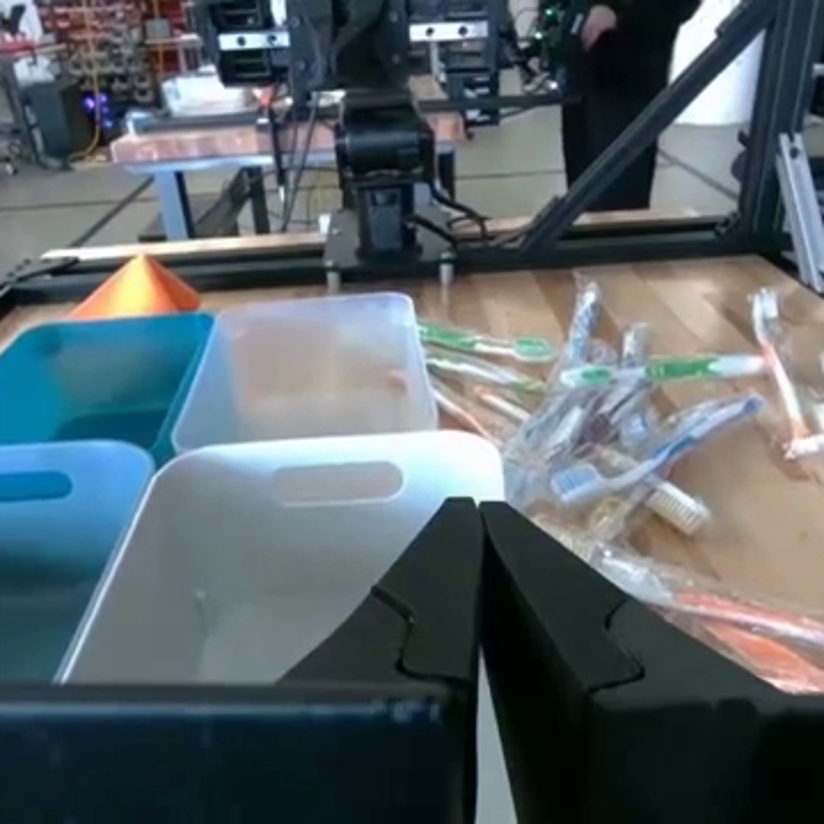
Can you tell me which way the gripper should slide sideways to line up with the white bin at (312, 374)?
Left.
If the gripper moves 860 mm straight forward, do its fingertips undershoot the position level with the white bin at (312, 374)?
No.
